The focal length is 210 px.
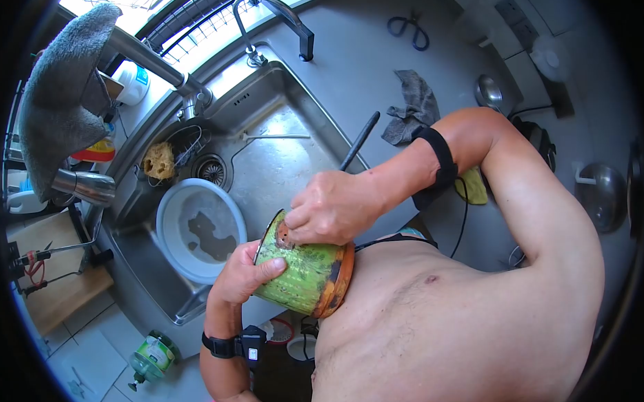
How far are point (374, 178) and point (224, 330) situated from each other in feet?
1.015

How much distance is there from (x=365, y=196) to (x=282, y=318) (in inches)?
59.05

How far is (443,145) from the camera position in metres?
0.231

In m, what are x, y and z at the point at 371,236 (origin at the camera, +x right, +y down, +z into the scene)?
(0.104, 0.077, 0.438)

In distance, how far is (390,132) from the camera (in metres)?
0.441

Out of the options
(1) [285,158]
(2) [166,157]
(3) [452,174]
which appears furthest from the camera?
(1) [285,158]

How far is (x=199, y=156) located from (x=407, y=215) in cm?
64.9

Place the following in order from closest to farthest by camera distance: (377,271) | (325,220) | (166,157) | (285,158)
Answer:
(325,220), (377,271), (166,157), (285,158)

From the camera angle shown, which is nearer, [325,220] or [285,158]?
[325,220]

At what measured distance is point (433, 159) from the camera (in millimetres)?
237

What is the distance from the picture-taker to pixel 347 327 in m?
0.248

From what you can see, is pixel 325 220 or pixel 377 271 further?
pixel 377 271

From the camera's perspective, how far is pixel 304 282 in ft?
0.939

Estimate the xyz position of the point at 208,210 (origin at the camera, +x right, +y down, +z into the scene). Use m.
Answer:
(-0.363, 0.035, 0.613)

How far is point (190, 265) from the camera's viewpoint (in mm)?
592

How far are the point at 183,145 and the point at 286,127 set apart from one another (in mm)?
335

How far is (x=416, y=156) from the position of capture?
0.245 m

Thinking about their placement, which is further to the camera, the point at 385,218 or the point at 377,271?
the point at 385,218

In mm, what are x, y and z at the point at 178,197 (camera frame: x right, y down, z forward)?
(-470, -7, 579)

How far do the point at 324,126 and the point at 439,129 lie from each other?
432 millimetres

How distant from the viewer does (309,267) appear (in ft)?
0.950

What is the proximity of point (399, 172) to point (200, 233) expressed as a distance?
2.120 feet

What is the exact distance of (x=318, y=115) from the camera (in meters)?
0.604
